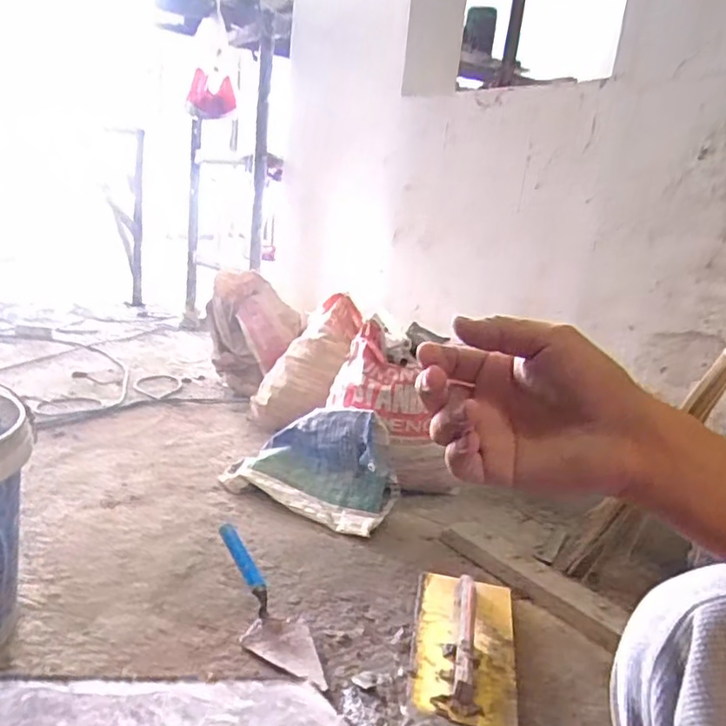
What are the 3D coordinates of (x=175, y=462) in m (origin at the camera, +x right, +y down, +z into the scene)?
(-0.461, 0.243, 1.482)

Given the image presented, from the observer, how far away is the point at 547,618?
1043 millimetres

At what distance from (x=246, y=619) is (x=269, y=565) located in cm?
15.0

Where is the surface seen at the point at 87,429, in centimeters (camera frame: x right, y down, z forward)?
(-73.5, 17.7, 160.5)

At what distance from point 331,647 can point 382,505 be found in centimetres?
42.2

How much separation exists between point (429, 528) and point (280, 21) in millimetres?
1672

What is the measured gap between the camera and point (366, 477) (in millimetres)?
1295

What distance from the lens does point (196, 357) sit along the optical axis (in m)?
2.378

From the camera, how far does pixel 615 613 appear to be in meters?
1.019

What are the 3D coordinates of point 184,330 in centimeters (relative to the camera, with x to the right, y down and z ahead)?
(-81.3, -14.5, 275.9)

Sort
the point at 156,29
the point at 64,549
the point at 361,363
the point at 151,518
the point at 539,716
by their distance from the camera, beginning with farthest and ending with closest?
1. the point at 156,29
2. the point at 361,363
3. the point at 151,518
4. the point at 64,549
5. the point at 539,716

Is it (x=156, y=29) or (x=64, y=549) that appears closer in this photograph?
(x=64, y=549)

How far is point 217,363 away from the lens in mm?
2002

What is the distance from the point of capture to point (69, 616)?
919 mm

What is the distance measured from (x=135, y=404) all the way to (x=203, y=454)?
1.335 feet

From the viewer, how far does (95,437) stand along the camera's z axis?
5.118 feet

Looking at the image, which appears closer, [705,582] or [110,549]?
[705,582]

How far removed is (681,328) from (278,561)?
861mm

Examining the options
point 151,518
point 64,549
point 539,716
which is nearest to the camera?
point 539,716

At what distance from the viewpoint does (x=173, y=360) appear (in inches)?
90.59

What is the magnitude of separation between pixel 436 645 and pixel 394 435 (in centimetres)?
46.2

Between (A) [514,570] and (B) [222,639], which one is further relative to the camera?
(A) [514,570]

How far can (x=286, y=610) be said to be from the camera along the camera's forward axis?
987mm
